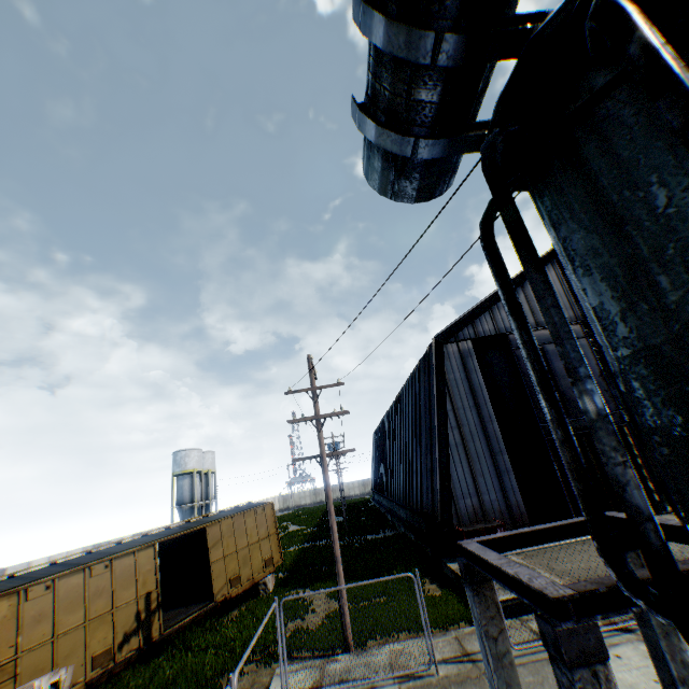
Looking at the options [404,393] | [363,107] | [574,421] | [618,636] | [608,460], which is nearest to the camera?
[608,460]

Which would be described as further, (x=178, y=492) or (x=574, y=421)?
(x=178, y=492)

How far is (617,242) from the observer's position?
4.94ft

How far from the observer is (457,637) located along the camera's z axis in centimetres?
989

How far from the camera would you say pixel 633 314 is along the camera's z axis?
1.48 metres

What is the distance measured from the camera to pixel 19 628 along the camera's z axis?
31.6 ft

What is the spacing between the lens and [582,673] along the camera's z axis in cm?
250

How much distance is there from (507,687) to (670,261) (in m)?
5.29

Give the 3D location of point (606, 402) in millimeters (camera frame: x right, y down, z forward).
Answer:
(14446, 3174, 18984)

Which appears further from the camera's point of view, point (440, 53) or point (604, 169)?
point (440, 53)

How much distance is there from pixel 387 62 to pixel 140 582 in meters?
16.9

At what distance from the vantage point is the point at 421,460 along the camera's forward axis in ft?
71.7

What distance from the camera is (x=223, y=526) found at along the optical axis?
1689 cm

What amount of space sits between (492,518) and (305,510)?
54570 millimetres

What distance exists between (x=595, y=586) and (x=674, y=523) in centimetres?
217

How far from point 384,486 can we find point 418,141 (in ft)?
142

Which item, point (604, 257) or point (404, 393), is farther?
point (404, 393)

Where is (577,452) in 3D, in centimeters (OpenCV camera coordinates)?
(126, 58, 186)

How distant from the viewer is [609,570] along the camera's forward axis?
5.56 feet

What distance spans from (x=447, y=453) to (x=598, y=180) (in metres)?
18.4

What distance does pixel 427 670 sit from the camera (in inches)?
339

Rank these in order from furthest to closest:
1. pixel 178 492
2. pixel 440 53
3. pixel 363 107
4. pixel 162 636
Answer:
pixel 178 492, pixel 162 636, pixel 363 107, pixel 440 53

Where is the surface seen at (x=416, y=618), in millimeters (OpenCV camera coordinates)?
(2426, 9283, 11672)
